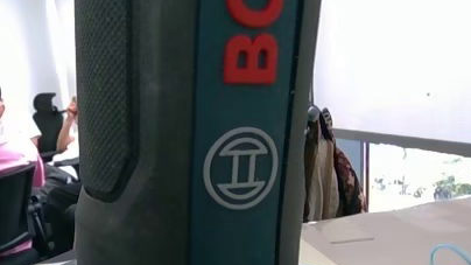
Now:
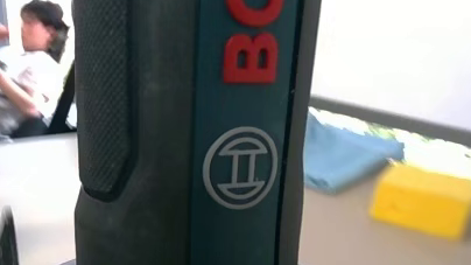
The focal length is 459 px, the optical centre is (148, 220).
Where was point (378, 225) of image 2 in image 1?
out of view
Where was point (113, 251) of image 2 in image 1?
on the gripper
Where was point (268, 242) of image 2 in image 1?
on the gripper
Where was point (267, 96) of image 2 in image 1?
on the gripper
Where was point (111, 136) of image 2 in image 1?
on the gripper
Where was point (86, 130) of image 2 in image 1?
on the gripper
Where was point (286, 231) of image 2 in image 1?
on the gripper
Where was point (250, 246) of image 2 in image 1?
on the gripper
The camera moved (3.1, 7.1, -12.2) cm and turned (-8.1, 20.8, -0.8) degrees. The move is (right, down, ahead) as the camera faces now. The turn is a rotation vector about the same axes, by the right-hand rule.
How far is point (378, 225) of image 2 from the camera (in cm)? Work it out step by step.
In image 1: out of view, so can't triangulate
Depth by eye ≈ 52.9 cm
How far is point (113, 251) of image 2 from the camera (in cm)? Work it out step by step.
In image 1: it moves with the camera, so can't triangulate
Depth by eye ≈ 6.8 cm
